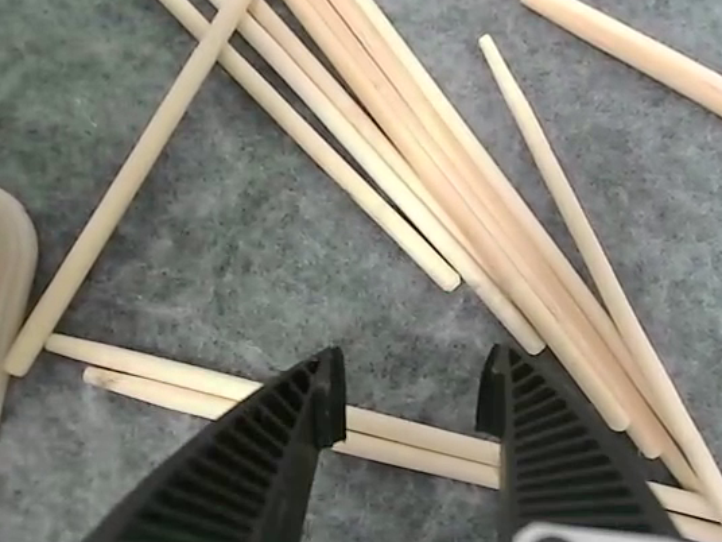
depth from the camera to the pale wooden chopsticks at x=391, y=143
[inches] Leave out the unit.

6.7

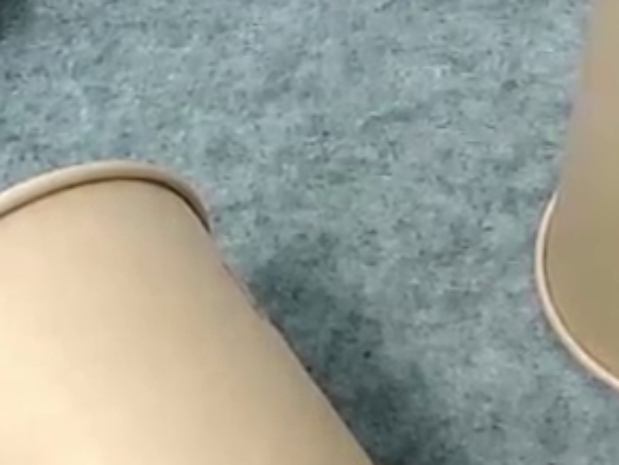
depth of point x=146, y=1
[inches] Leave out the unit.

11.8

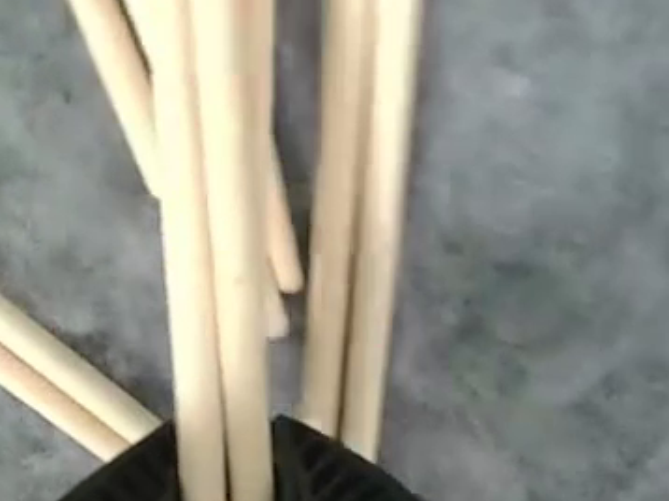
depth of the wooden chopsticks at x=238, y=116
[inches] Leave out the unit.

3.6

